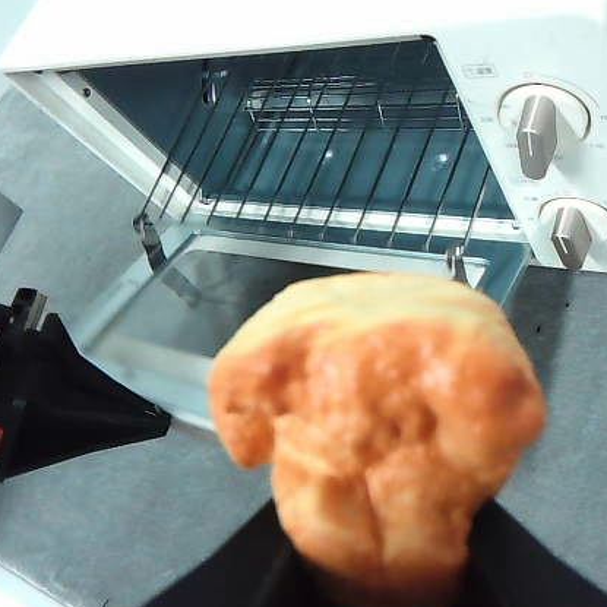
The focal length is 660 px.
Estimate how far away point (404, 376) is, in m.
0.08
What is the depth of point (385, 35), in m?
0.26
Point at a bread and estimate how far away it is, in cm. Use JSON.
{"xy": [386, 389], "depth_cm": 7.9}
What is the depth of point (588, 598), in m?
0.08
